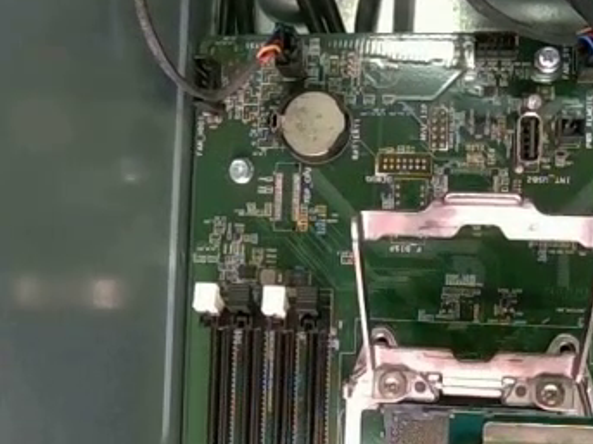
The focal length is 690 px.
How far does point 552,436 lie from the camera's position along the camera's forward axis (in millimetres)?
149

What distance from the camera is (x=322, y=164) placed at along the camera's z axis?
21.7 centimetres

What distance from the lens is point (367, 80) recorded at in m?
0.22

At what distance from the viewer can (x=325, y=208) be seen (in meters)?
0.22

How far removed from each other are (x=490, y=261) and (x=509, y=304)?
0.01m

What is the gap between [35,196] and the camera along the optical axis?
15.6 centimetres

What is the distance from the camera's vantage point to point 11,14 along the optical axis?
0.15 metres

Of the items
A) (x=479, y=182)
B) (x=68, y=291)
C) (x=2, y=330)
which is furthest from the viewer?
(x=479, y=182)

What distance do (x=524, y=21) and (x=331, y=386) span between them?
5.21 inches

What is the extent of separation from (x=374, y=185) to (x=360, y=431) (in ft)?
0.25

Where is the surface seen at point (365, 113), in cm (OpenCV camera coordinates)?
(2.2, -3.4, 21.5)

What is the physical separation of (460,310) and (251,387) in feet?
0.23

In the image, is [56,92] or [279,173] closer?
[56,92]

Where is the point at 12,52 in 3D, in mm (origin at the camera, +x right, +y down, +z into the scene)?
(-56, -34, 149)

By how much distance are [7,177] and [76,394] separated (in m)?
0.06

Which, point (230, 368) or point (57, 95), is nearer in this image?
point (57, 95)

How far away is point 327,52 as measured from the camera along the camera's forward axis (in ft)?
0.72

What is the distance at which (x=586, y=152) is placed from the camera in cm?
19.8

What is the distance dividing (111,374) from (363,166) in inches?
3.71

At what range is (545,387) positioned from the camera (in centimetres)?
18.6

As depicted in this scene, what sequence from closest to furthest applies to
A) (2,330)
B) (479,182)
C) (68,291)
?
(2,330), (68,291), (479,182)

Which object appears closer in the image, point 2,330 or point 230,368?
point 2,330

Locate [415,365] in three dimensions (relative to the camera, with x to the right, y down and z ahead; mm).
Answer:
(35, 42, 194)
